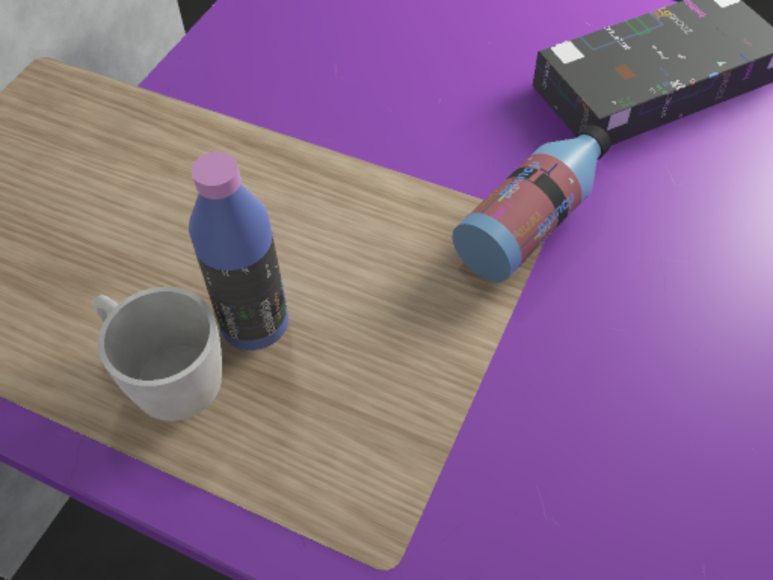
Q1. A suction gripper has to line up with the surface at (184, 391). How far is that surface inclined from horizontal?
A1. about 85°

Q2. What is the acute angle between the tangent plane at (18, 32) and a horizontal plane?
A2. about 90°

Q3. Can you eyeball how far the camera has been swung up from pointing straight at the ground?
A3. about 35°

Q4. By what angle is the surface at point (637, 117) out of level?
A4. about 90°

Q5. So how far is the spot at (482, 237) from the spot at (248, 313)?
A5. about 19 centimetres

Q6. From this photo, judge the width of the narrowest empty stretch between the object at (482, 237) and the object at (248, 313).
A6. about 15 centimetres

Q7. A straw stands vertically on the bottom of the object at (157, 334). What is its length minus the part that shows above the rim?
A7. about 7 centimetres

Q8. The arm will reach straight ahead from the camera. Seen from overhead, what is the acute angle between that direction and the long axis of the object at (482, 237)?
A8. about 42°

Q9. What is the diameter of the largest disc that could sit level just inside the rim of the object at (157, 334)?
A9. about 8 centimetres

